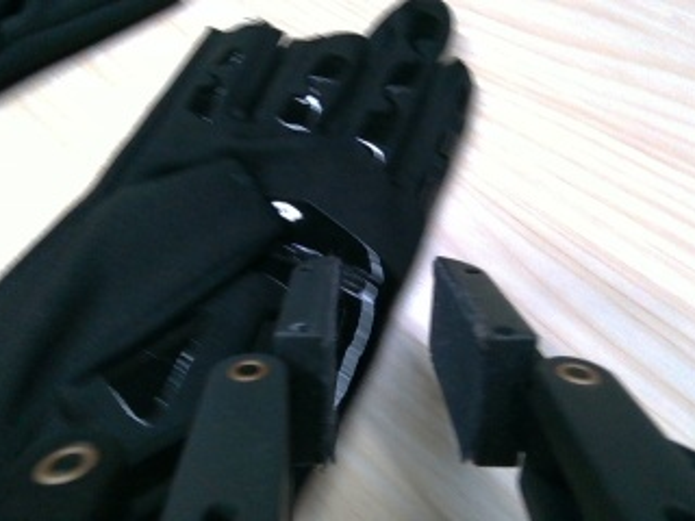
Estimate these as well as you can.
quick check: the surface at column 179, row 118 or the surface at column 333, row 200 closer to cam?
the surface at column 333, row 200
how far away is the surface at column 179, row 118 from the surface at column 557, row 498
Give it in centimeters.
15 cm
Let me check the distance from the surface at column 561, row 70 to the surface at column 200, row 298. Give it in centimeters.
15 cm
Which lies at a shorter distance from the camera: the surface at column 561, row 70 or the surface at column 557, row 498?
the surface at column 557, row 498
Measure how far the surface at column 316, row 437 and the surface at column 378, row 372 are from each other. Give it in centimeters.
5 cm
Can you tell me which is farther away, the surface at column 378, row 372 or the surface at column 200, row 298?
the surface at column 378, row 372
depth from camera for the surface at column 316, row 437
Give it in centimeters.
7 cm
